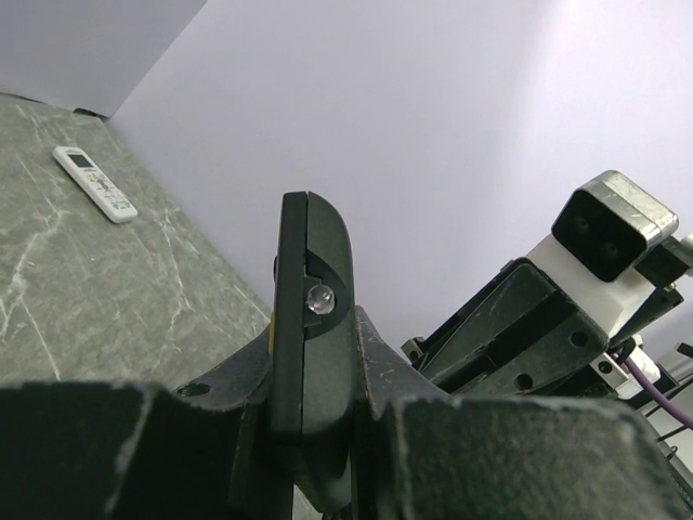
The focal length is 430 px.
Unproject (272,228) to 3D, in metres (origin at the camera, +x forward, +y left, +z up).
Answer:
(0.801, 0.137, 0.065)

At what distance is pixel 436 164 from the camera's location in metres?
0.74

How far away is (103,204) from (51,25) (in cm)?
25.8

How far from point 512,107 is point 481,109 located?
51mm

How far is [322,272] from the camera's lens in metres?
0.07

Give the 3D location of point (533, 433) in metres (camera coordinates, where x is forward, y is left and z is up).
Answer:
(0.032, -0.014, -0.013)

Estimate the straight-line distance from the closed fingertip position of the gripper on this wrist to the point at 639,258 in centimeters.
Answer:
15.1

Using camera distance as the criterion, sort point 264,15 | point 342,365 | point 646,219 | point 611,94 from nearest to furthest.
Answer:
point 342,365 → point 646,219 → point 611,94 → point 264,15

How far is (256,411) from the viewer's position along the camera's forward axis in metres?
0.06

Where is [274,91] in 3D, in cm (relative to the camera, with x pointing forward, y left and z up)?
(75.1, 12.6, 30.4)

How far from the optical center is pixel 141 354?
0.48 metres

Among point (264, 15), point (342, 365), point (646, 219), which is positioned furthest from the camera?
point (264, 15)

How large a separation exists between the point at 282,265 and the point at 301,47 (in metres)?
0.76

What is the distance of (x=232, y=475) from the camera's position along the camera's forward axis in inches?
2.29

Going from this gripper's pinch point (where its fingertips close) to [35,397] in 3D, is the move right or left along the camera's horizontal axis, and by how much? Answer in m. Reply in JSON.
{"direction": "left", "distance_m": 0.019}

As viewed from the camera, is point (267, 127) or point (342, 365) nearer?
point (342, 365)

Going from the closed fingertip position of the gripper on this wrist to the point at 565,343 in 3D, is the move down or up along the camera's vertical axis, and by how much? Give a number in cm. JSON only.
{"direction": "down", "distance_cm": 2.1}

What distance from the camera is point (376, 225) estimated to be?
0.77 meters

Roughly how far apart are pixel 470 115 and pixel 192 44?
0.51m

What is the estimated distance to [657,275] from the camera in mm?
199

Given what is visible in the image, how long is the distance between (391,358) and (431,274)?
27.40 inches

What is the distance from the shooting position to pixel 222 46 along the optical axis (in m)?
0.75

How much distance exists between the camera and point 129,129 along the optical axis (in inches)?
31.76

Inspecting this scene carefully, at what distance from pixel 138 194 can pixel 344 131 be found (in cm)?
36.6

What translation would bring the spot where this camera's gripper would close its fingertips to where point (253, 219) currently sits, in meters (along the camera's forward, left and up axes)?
(0.653, 0.167, 0.100)

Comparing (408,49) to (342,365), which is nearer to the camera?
(342,365)

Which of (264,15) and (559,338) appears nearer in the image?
(559,338)
